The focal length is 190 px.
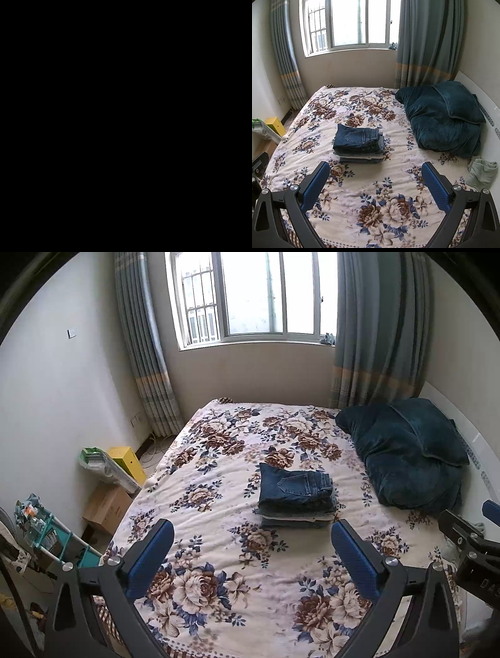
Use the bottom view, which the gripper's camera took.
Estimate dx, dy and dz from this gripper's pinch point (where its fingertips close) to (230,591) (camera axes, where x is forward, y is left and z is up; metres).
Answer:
(0.453, 0.080, -0.427)

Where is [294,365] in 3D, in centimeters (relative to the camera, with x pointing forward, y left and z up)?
(142.7, -35.1, 83.3)

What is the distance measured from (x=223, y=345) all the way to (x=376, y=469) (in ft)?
4.96

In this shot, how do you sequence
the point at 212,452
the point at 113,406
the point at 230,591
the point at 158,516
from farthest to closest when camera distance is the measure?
the point at 113,406 → the point at 212,452 → the point at 158,516 → the point at 230,591

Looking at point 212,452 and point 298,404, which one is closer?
point 212,452

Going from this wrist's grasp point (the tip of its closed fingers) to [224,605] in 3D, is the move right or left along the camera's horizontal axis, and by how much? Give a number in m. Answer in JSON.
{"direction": "left", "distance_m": 0.099}

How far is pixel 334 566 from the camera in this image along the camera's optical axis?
2.044 ft

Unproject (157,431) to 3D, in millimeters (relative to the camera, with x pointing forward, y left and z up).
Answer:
(2084, 1134, 404)

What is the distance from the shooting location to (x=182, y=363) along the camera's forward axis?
1.60m

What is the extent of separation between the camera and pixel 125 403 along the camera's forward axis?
162.8 centimetres

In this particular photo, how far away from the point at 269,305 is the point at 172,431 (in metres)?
1.68

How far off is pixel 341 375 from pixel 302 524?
4.067 feet

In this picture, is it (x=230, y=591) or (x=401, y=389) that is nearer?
(x=230, y=591)

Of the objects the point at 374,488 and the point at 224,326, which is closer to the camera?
the point at 374,488

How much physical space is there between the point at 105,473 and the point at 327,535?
155.3 centimetres

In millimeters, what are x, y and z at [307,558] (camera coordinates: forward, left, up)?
(663, -216, -366)

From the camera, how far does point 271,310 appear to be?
1252 millimetres

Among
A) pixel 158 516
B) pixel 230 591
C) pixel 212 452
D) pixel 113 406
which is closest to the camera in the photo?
pixel 230 591

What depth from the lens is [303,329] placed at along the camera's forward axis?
4.367 ft

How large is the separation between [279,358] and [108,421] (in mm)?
1689

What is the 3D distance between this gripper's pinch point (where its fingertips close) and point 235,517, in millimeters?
713

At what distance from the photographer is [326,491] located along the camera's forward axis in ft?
2.17

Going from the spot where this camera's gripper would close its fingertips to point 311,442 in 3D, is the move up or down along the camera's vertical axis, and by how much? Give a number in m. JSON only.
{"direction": "up", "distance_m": 0.173}

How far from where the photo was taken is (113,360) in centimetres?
129.9

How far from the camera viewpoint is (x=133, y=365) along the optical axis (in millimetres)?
1495

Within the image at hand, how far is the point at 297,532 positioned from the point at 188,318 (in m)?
2.04

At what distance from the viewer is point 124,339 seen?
132.9 centimetres
